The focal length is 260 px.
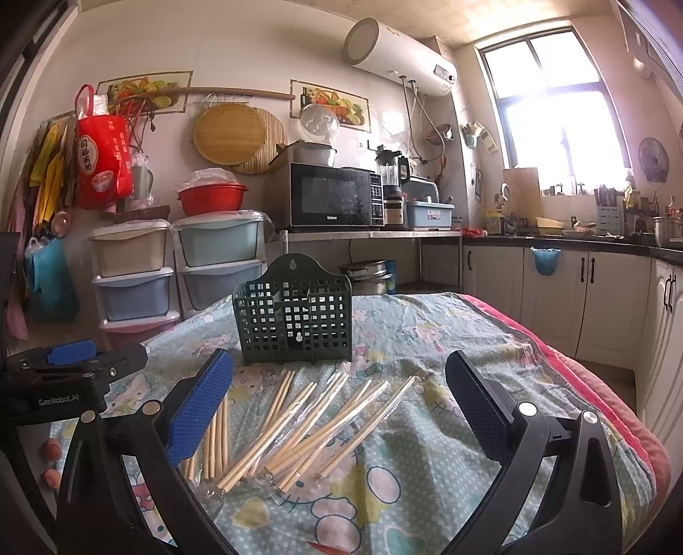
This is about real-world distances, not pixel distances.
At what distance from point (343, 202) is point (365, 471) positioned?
1.05 meters

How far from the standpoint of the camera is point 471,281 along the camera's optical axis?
5.064 feet

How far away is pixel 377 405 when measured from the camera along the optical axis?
10.42 inches

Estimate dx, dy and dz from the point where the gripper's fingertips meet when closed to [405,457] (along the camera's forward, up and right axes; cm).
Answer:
(4.4, -10.8, 5.3)

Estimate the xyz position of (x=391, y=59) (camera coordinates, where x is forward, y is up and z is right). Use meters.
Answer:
(1.231, 1.443, 0.343)

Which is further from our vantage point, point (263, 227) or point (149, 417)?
point (263, 227)

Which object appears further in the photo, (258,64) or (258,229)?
(258,64)

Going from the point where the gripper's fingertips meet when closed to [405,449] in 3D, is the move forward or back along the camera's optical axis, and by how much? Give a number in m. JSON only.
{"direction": "forward", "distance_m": 0.053}

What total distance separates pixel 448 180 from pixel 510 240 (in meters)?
0.78

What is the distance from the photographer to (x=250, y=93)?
1102 mm

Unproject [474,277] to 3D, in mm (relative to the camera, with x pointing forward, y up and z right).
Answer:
(1520, 17, 861)

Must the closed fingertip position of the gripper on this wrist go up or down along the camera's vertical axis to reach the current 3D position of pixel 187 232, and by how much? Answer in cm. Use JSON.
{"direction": "up", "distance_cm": 20.3}

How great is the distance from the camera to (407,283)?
180.0 cm

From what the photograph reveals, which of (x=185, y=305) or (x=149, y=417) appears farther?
(x=185, y=305)

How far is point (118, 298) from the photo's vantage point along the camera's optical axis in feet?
2.25

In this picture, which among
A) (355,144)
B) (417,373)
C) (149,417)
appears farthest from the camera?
(355,144)

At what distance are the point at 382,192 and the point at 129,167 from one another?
3.916 ft

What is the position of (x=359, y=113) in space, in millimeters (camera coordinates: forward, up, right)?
(1511, 1123, 136)

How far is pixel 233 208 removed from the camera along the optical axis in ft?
3.05

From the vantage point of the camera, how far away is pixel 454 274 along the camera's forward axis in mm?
1621

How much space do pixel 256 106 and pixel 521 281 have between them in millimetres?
1771

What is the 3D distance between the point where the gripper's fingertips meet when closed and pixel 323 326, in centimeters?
26.0

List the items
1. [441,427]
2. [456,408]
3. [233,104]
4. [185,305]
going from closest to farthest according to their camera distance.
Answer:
[441,427] < [456,408] < [185,305] < [233,104]

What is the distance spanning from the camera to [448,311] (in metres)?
0.59

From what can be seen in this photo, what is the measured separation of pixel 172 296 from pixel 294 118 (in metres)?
1.14

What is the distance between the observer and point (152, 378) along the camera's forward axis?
30.4cm

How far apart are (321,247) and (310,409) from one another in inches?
48.62
